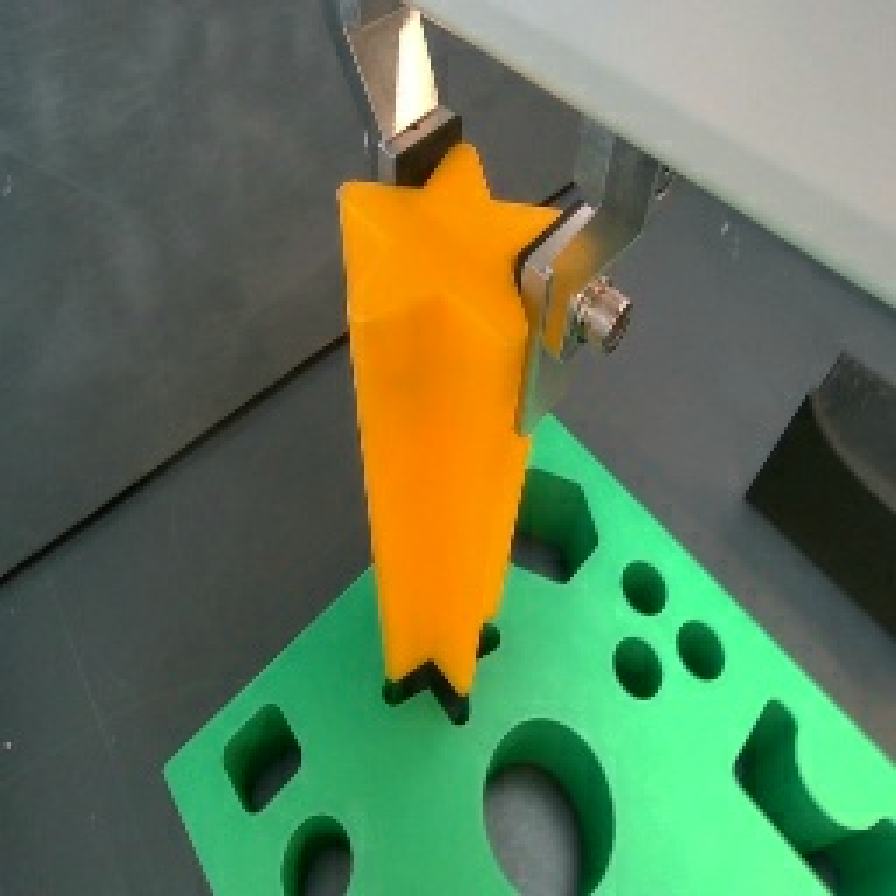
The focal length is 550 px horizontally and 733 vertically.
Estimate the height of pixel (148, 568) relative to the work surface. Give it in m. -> 0.000
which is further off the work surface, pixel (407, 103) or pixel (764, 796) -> pixel (407, 103)
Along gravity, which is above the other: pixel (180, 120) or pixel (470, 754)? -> pixel (180, 120)
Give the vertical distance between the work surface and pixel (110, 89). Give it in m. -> 0.128
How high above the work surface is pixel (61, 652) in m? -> 0.000
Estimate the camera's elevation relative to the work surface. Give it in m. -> 0.283
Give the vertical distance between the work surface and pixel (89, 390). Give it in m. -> 0.044
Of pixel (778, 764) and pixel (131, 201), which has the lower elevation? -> pixel (778, 764)
